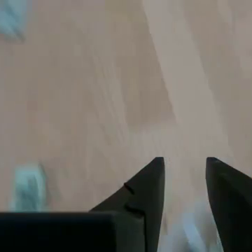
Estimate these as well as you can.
depth from camera for the packet at (29, 185)
(Unit: centimetres) Answer in a sentence.
Answer: The estimated depth of the packet at (29, 185) from the camera is 21.6 cm.
depth from camera for the surface at (165, 99)
(Unit: centimetres) Answer in a sentence.
Answer: The estimated depth of the surface at (165, 99) from the camera is 23.6 cm.
depth from camera for the surface at (231, 131)
(Unit: centimetres) Answer in a sentence.
Answer: The estimated depth of the surface at (231, 131) from the camera is 22.0 cm.
depth from camera for the surface at (53, 161)
(Unit: centimetres) Answer in a sentence.
Answer: The estimated depth of the surface at (53, 161) from the camera is 22.2 cm.
